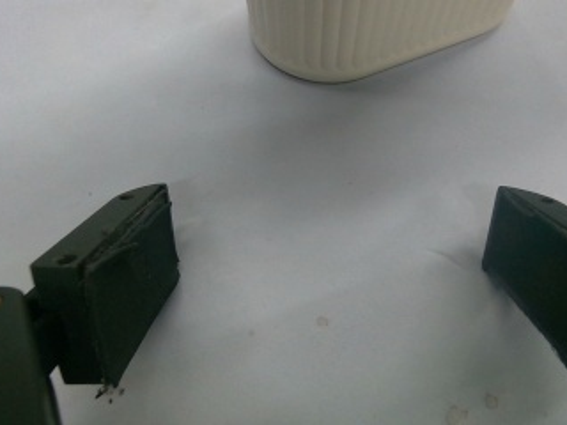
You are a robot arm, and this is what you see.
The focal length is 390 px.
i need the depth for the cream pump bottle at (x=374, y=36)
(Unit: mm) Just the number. 114
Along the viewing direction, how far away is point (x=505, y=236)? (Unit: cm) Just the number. 8.3
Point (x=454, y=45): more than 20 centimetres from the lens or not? nope
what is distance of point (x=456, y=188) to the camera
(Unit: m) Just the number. 0.110
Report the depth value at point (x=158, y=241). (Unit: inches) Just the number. 3.3
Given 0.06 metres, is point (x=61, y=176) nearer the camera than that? nope
